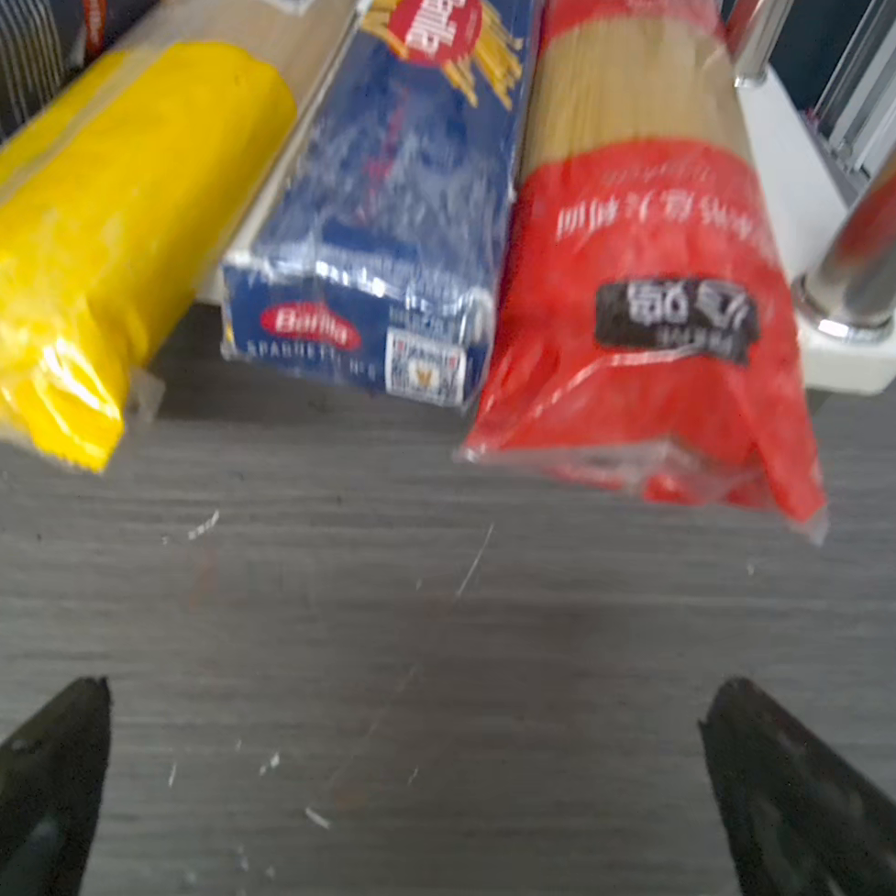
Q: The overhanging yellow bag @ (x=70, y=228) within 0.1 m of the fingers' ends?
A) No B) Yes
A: A
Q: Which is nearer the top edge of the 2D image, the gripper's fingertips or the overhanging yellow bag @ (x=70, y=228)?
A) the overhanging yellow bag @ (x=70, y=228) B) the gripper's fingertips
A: A
